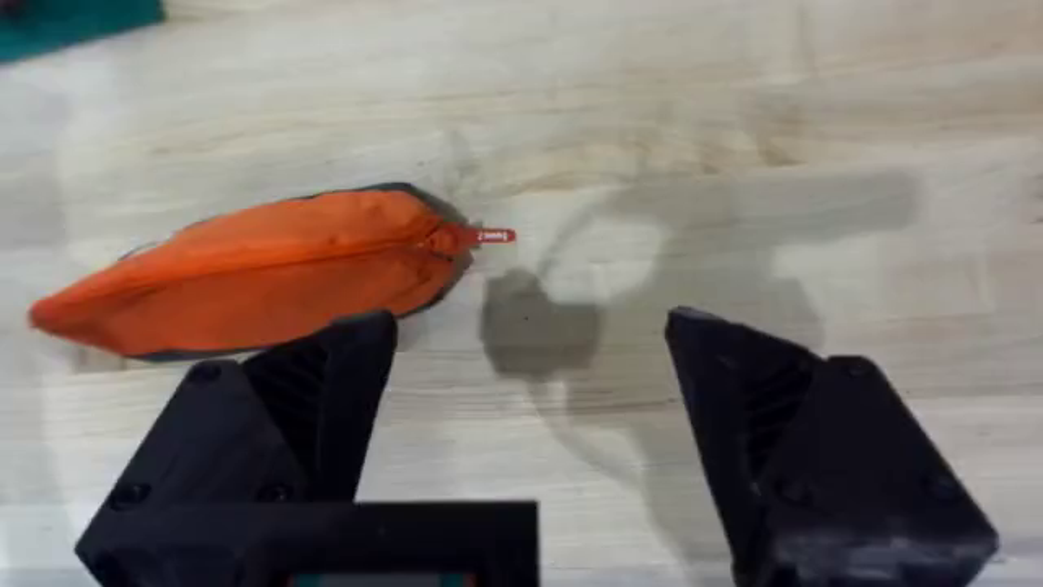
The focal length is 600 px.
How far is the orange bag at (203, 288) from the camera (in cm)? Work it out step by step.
True size ≈ 23.7 cm
Endpoints: (36, 327), (471, 228)
Apparent size = √((471 − 36)² + (327 − 228)²) = 446 px
Distance from the camera = focal length × true size / apparent size = 600 × 23.7 / 446 = 31.9 cm
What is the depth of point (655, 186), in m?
0.350
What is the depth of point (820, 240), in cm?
33.6
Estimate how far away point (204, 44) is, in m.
0.391
